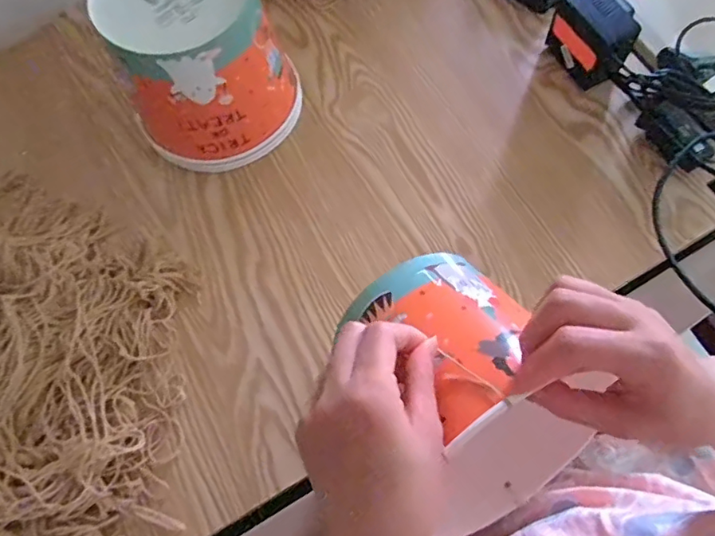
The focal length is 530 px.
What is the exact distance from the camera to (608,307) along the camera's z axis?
0.263m

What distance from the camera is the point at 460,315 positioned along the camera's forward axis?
1.083ft

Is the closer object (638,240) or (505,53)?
(638,240)

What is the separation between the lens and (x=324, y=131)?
0.553 meters

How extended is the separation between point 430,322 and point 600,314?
0.104m

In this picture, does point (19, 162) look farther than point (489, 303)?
Yes

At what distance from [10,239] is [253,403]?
24.4 centimetres

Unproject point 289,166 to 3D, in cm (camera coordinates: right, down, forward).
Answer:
(-6.6, -10.4, 54.1)

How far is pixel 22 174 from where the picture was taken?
21.49 inches

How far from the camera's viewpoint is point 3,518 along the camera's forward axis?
0.400 metres

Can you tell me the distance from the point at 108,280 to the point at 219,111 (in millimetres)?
175

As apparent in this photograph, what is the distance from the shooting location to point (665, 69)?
0.497 meters

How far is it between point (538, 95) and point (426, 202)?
175 mm

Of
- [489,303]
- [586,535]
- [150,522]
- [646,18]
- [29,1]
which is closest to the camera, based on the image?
[489,303]

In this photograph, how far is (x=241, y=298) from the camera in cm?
49.6

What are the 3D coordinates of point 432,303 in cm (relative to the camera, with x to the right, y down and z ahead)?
(4.9, 2.2, 34.2)

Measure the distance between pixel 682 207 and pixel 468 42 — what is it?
286mm

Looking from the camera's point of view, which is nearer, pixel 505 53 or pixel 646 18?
pixel 505 53

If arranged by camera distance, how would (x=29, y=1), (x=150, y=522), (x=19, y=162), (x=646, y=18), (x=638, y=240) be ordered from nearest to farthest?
1. (x=150, y=522)
2. (x=638, y=240)
3. (x=19, y=162)
4. (x=29, y=1)
5. (x=646, y=18)

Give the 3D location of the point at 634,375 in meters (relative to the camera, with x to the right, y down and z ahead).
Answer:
(0.133, 0.051, 0.248)

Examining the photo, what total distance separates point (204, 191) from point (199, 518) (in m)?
0.290

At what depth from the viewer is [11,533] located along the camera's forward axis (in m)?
0.413

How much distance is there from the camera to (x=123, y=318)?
18.47 inches
